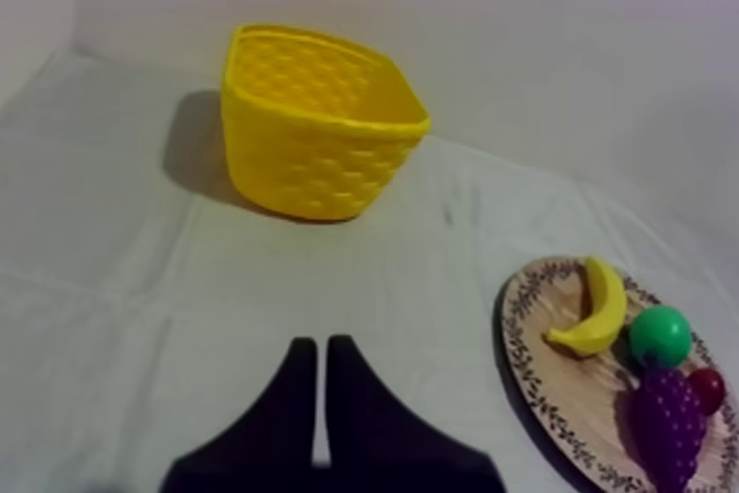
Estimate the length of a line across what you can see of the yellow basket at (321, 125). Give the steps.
Real size ≈ 17.0 cm
Edges: (221, 105), (412, 149)
Size in pixels = sqrt((412 - 221)^2 + (149 - 105)^2) = 196 px
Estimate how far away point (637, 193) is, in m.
0.733
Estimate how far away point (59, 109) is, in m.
0.527
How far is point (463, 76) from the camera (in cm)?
64.6
